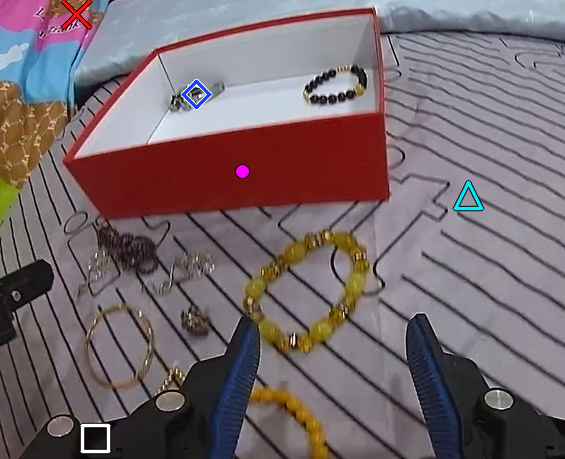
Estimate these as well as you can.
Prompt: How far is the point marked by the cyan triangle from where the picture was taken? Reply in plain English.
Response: The distance between the lens and the point marked by the cyan triangle is 22.4 centimetres.

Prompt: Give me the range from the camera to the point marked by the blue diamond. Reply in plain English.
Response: The point marked by the blue diamond sits 37.8 centimetres from the camera.

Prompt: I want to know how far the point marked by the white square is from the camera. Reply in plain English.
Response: Relative to the camera, the point marked by the white square sits at a depth of 7.1 centimetres.

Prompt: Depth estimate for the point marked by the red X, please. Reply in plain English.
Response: The estimated depth of the point marked by the red X from the camera is 58.9 centimetres.

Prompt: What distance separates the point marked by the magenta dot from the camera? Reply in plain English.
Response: Measured from the camera, the point marked by the magenta dot is 23.5 centimetres away.

